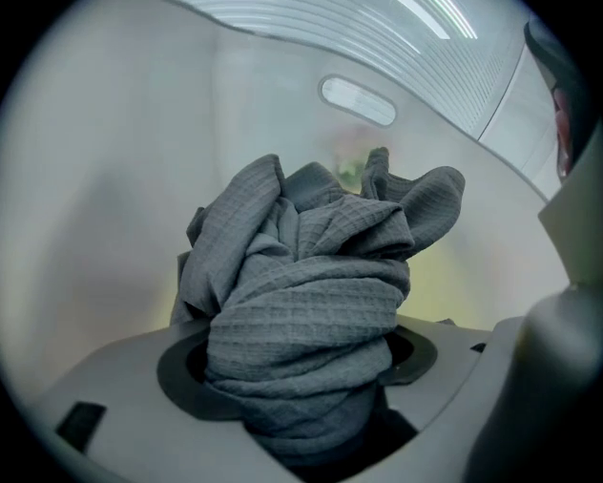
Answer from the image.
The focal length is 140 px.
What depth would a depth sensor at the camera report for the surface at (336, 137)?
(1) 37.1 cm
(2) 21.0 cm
2
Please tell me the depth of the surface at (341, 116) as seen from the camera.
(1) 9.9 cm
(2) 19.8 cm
2
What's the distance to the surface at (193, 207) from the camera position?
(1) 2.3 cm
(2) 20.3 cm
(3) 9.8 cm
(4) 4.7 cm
2
